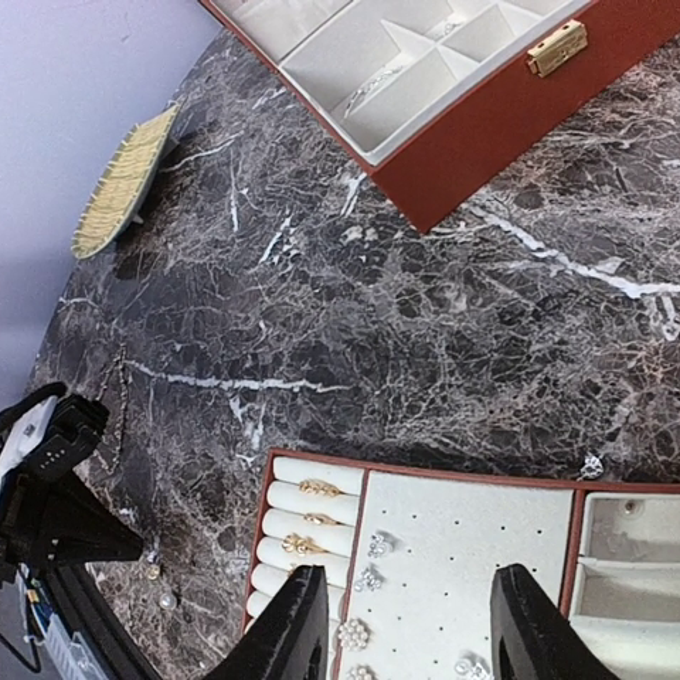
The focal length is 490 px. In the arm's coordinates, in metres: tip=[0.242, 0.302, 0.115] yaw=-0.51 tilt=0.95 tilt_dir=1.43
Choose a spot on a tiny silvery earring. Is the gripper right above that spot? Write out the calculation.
Tiny silvery earring: pixel (369, 580)
Where the gripper would land: (529, 562)
Gap right in the picture ~ -0.062 m
Gap up in the picture ~ -0.006 m
Picture right, in the arm's axes = (cos(yaw), sin(yaw)) = (cos(-0.51), sin(-0.51)) = (0.873, -0.488)
Picture up, in the arm's axes = (-sin(yaw), cos(yaw)) = (0.488, 0.873)
Move = gap right * picture right + gap up * picture up = -0.062 * (0.873, -0.488) + (-0.006) * (0.488, 0.873) = (-0.057, 0.025) m
Target = tip + move = (0.242, 0.302) + (-0.057, 0.025) = (0.185, 0.327) m
Distance to move = sqrt((-0.057)**2 + 0.025**2) = 0.062 m
Lined up (within 0.02 m)? 0.062 >= 0.02, so no
